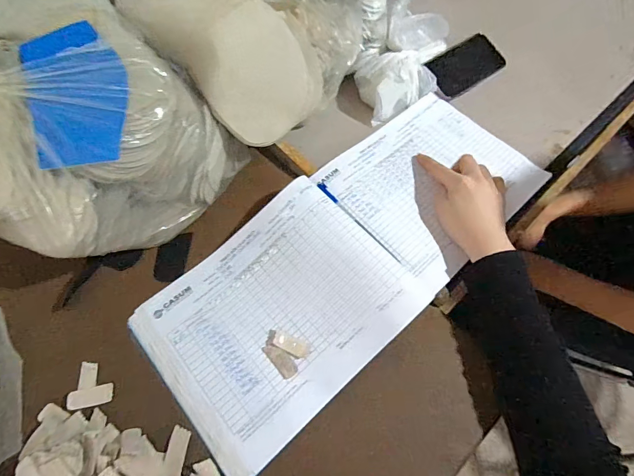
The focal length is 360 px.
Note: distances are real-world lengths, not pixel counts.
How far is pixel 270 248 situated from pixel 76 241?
0.670 ft

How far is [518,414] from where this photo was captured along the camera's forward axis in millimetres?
384

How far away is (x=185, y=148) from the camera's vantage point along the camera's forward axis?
1.168ft

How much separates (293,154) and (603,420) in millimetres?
1198

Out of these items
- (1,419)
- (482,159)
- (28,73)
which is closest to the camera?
(28,73)

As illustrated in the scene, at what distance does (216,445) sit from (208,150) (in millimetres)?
300

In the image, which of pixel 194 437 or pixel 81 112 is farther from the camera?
pixel 194 437

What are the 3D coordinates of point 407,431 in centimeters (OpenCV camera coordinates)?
(9.1, 19.9, 39.5)

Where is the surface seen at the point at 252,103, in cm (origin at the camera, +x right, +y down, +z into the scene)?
(-7.2, -14.8, 38.4)

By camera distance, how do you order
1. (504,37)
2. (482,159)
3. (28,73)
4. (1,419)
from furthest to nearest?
(504,37) > (482,159) > (1,419) > (28,73)

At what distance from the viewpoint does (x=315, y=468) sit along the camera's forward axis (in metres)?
0.371

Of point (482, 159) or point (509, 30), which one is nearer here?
point (482, 159)

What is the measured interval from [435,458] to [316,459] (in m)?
0.118

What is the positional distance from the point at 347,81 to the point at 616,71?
45.3 centimetres

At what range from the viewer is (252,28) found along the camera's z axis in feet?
1.172

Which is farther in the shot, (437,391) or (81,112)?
(437,391)

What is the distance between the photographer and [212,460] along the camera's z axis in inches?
13.63

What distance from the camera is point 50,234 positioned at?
315mm

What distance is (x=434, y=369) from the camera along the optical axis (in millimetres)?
418

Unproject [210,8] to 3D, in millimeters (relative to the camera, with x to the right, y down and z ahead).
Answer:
(-107, -230, 343)

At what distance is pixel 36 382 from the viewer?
1.108ft

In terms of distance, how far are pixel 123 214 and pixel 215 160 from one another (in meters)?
0.116

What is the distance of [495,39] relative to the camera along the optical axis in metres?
0.700
